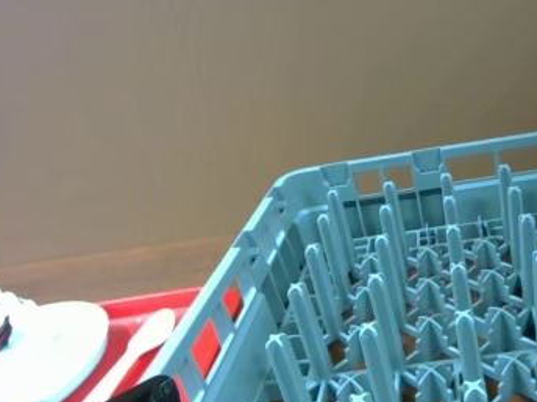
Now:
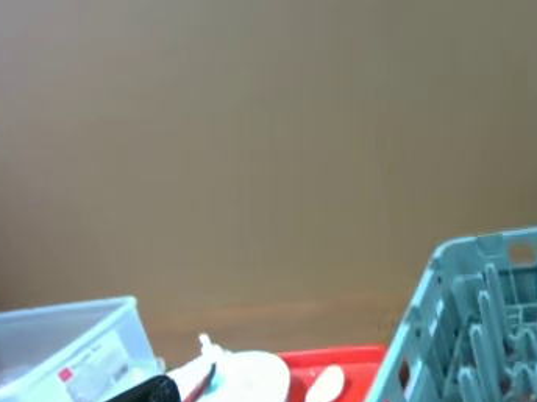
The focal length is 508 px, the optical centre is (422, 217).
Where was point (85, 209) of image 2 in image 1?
out of view
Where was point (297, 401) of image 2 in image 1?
[118, 348]
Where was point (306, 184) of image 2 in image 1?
[130, 114]
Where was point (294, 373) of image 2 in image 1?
[116, 320]
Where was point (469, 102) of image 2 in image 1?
[312, 24]
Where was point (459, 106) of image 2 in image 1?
[302, 29]
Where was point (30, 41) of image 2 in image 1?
out of view
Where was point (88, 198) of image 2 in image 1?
out of view
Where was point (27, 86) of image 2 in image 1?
out of view
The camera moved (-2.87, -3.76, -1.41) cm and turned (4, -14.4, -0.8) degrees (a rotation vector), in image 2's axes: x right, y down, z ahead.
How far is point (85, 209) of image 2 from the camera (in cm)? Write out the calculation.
Match in image 1: out of view, so can't triangulate
Estimated depth ≈ 78.3 cm
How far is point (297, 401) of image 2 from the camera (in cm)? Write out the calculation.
Match in image 1: (118, 348)
Lens distortion: small
Without the rotation = (118, 348) rotated by (-4, 14.4, 0.8) degrees = (266, 367)
Shift in y = 367 - 401 = -34 px
Pixels from centre = 367 - 217 = 150 px
Depth = (focal length × move down - pixels from centre × move ahead) / shift = (508 × (-3.76) - 150 × (-1.41)) / (-34) = (-1910.08 - (-211.5)) / (-34) = -1698.58 / (-34) = 50.0 cm
